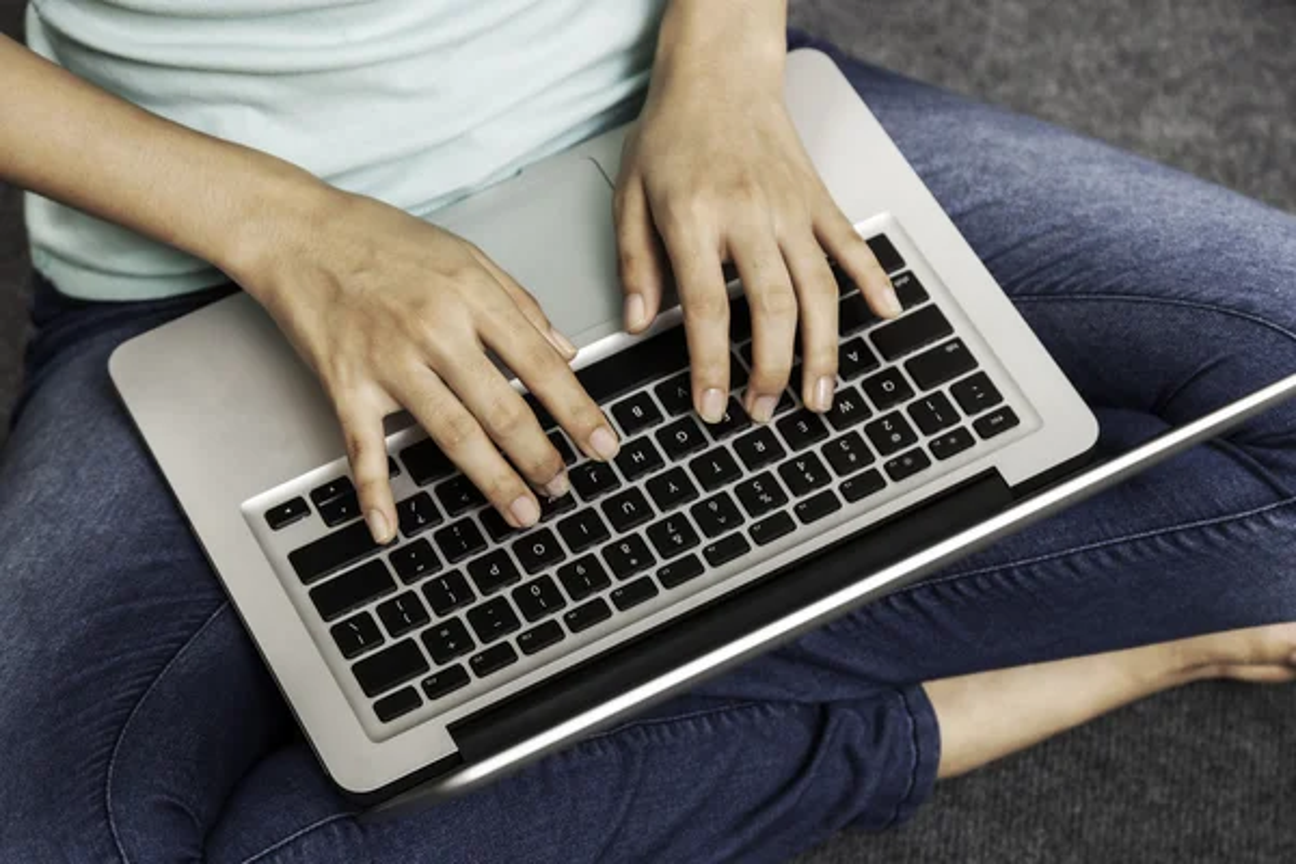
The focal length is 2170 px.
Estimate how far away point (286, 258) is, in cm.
84.0
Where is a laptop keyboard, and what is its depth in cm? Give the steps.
Pixel: (633, 502)
Edges: (329, 631), (970, 359)
Size in pixels = sqrt((970 - 329)^2 + (631 - 359)^2) = 696 px
Actual size ≈ 26.2 cm
Depth = focal length * actual size / size in pixels = 2170 * 26.2 / 696 = 81.7 cm
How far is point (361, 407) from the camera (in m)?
0.807
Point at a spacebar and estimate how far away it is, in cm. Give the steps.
Pixel: (636, 366)
Edges: (586, 387), (685, 342)
Size in pixels = sqrt((685 - 586)^2 + (387 - 342)^2) = 109 px
Actual size ≈ 4.2 cm
Depth = focal length * actual size / size in pixels = 2170 * 4.2 / 109 = 83.6 cm
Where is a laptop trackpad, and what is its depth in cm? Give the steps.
Pixel: (551, 243)
Edges: (502, 182), (618, 329)
Size in pixels = sqrt((618 - 502)^2 + (329 - 182)^2) = 187 px
Actual size ≈ 7.5 cm
Depth = focal length * actual size / size in pixels = 2170 * 7.5 / 187 = 87.0 cm
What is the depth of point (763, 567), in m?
0.808
